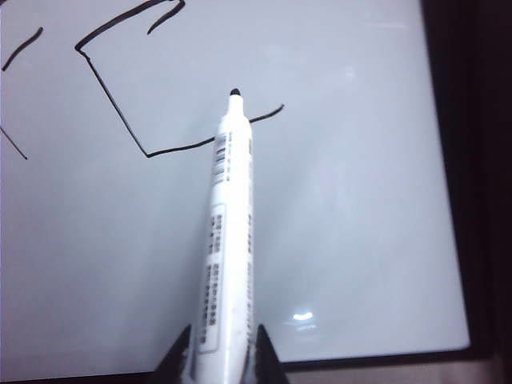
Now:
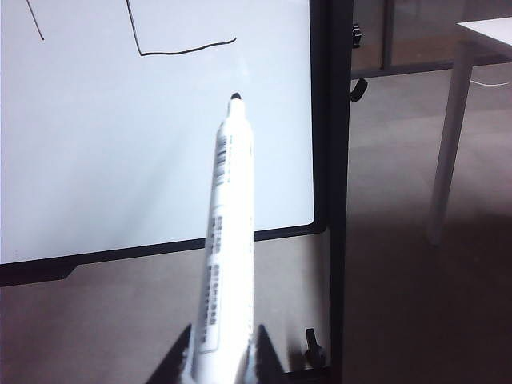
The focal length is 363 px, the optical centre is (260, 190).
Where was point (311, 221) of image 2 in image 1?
[465, 344]
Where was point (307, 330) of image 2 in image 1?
out of view
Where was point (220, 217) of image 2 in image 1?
moved
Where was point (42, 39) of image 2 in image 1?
[26, 158]
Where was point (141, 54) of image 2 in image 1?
[147, 155]
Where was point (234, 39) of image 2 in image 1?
[281, 108]
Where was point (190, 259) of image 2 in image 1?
hidden
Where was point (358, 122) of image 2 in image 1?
out of view
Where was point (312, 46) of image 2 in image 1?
[434, 88]
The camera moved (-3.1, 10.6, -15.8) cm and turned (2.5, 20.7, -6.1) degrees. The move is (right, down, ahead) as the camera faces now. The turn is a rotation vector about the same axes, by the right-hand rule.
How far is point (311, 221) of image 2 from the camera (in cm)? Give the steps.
Same point in image 1: (465, 344)
Lens distortion: small
Without the rotation = (465, 344) rotated by (-2.5, -20.7, 6.1) degrees = (302, 357)
Parallax in y = 357 − 221 = 136 px
Pixels from centre = 357 − 190 = 167 px
Depth = (focal length × move down − pixels from centre × move ahead) / parallax = (363 × 10.6 − 167 × (-15.8)) / 136 = (3847.8 − (-2638.6)) / 136 = 6486.4 / 136 = 47.7 cm
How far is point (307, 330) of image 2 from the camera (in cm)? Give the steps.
Same point in image 1: out of view, so can't triangulate
Depth ≈ 104.8 cm
